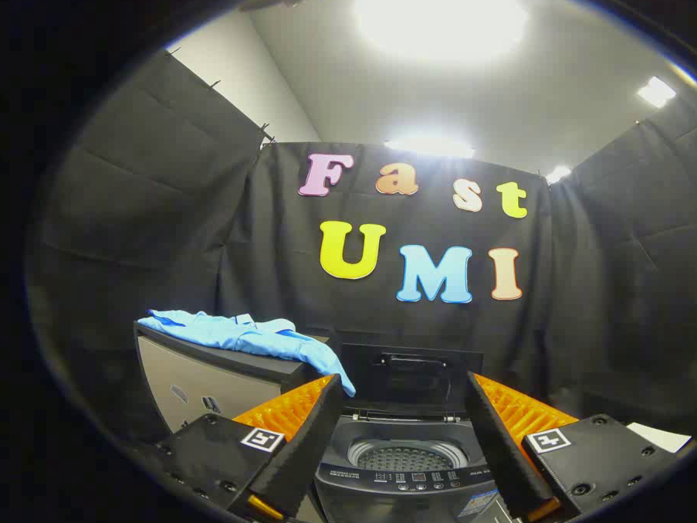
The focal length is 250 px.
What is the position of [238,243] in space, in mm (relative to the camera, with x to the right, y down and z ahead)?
(-551, -106, 1166)

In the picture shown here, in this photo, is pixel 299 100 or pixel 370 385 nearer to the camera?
pixel 370 385

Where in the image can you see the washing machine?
[404,468]

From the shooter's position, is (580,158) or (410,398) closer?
(410,398)

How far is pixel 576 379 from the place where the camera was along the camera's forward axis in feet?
1.970

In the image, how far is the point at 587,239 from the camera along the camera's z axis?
77.1 cm

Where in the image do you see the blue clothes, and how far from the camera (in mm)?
(250, 337), 395 mm

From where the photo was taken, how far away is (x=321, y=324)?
3.699 feet

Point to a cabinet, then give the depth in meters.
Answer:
[211,376], 0.327 meters

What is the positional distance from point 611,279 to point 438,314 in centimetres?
81.2

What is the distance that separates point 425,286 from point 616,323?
88.0cm

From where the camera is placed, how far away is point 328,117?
2.665 meters

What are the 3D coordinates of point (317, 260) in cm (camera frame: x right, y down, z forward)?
(-15.1, -0.6, 121.9)

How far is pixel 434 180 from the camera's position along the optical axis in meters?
1.279

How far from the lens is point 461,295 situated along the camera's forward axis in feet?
3.513

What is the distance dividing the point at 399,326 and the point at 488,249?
62.2cm

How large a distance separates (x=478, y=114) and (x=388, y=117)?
3.320ft

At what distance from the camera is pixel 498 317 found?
101.3cm

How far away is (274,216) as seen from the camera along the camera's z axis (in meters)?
1.251

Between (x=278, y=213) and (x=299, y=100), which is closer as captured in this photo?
(x=278, y=213)
